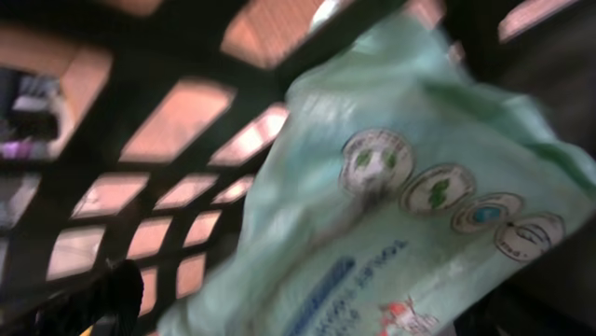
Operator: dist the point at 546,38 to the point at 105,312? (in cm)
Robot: ~13.5 cm
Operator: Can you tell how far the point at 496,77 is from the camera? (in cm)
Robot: ~8.8 cm
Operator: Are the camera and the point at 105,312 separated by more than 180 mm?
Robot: No
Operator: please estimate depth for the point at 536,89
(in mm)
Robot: ~85 mm
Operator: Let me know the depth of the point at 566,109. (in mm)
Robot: ~82 mm
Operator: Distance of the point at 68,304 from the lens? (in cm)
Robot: ~6.5 cm
